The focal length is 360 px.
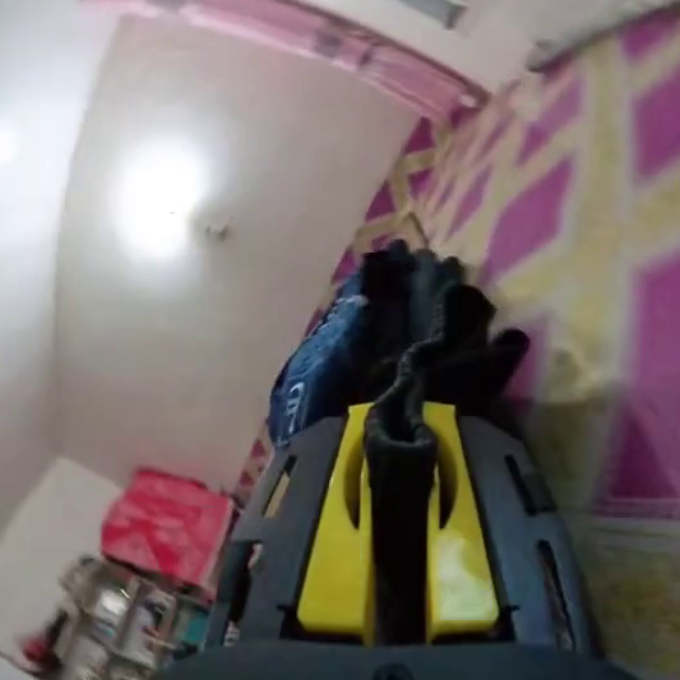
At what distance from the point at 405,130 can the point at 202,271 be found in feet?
4.842

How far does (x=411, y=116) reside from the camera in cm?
179.9

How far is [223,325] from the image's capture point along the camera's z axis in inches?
96.53

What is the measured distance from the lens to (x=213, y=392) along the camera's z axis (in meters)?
2.702

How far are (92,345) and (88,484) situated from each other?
5.445ft

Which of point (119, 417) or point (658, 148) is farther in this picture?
point (119, 417)

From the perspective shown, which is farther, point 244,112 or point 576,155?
point 244,112

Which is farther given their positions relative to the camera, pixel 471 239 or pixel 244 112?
pixel 244 112

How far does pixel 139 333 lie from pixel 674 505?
294.1cm

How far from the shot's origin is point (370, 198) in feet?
6.632

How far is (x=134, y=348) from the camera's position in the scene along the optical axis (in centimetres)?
259.7

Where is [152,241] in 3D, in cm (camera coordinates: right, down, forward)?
(-124.2, -67.1, 224.0)

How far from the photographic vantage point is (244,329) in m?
2.451

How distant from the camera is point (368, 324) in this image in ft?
1.521

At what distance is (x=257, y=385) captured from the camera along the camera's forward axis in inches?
103.72

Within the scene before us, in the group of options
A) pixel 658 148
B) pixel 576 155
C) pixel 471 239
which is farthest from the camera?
pixel 471 239

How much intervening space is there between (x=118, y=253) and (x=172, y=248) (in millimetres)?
454

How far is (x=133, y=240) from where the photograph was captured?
88.25 inches

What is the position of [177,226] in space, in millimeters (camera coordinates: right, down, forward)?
(-1035, -736, 2184)

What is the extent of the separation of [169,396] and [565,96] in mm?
3005

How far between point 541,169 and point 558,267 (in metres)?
0.272

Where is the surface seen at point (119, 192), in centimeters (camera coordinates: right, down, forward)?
(-146.9, -100.7, 211.4)

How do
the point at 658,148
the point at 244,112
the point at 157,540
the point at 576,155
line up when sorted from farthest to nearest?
the point at 157,540 > the point at 244,112 > the point at 576,155 > the point at 658,148
